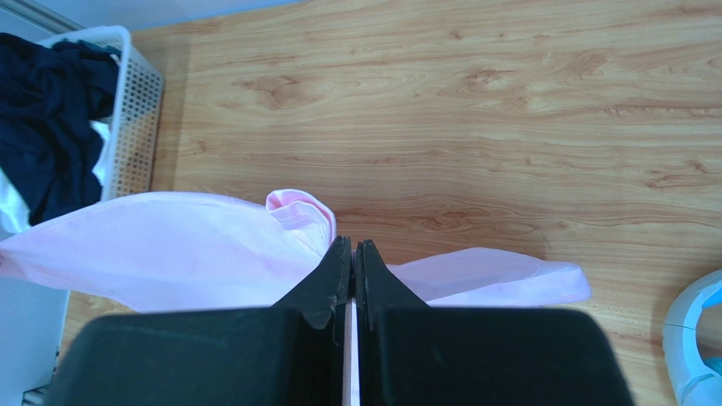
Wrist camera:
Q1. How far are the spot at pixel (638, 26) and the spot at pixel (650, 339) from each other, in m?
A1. A string stretched from the spot at pixel (638, 26) to the spot at pixel (650, 339) would measure 0.346 meters.

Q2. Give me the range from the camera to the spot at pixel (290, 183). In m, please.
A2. The spot at pixel (290, 183) is at a depth of 0.550 meters.

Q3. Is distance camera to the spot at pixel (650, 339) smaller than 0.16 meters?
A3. Nope

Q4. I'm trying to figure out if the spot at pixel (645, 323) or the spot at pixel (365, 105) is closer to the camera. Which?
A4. Of the spot at pixel (645, 323) and the spot at pixel (365, 105), the lower depth value goes to the spot at pixel (645, 323).

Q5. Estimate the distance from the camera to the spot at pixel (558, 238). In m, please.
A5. The estimated depth of the spot at pixel (558, 238) from the camera is 0.414 meters.

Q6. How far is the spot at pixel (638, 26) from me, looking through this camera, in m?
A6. In this image, the depth of the spot at pixel (638, 26) is roughly 0.411 meters.

